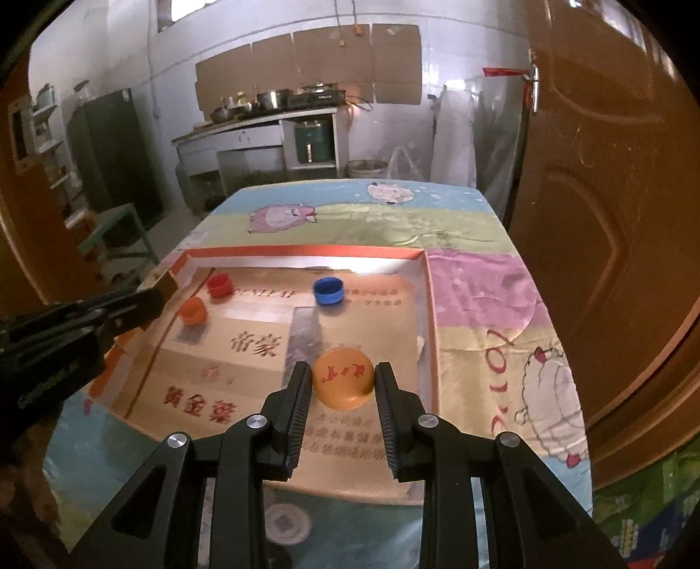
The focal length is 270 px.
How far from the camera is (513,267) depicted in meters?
0.29

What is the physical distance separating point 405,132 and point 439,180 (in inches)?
27.91

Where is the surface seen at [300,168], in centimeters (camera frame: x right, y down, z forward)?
(-28.7, -83.5, 156.5)

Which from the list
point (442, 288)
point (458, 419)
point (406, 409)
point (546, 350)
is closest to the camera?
point (406, 409)

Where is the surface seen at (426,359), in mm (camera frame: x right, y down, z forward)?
(62, 46, 197)

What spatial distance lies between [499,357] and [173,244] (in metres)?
2.18

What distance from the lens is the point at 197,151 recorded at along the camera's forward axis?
1.46 m

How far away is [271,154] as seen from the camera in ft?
5.51

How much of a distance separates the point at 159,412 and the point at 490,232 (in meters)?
0.47

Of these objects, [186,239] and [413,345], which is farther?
[186,239]

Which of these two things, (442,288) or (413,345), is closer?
(413,345)

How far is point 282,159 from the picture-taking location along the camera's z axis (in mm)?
1686

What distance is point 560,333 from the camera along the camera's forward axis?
0.52 metres

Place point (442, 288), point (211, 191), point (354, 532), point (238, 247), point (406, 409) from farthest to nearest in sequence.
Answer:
point (211, 191), point (238, 247), point (442, 288), point (354, 532), point (406, 409)

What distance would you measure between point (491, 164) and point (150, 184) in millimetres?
2911

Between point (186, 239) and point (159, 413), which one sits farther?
point (186, 239)

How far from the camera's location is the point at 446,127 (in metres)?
1.03

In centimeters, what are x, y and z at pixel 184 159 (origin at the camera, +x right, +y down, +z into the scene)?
(-116.6, -101.9, 151.6)

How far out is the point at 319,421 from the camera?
0.18 meters

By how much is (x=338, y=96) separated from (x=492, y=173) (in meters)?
0.94

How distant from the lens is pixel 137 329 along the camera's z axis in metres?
0.12

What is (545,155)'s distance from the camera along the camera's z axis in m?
0.57

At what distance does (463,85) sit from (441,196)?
1.71m
